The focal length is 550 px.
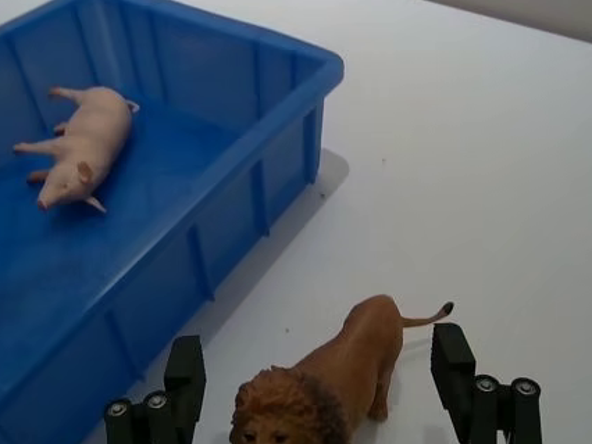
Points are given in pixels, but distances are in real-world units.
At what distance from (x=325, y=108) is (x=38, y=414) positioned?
25.4cm

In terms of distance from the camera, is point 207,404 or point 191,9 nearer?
point 207,404

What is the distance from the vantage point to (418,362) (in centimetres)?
23.6

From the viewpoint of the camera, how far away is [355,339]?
188 millimetres

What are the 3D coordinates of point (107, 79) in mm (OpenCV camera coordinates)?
(-123, -93, 355)

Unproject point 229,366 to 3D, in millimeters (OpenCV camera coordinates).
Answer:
(-28, 61, 234)

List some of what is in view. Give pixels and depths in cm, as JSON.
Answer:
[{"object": "lion", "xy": [349, 361], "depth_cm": 18.3}]

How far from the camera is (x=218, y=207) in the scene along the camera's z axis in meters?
0.227

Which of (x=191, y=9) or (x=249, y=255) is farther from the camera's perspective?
(x=191, y=9)

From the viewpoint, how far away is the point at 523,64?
0.400 metres

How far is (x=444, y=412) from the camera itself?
0.220 m

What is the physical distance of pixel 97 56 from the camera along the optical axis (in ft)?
1.123

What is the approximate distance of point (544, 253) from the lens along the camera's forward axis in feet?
0.909

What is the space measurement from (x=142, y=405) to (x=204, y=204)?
0.081 meters

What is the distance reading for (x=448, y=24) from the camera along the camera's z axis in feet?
1.447

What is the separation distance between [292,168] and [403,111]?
0.117 m

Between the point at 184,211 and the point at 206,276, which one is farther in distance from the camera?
the point at 206,276

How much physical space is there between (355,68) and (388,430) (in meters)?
0.267
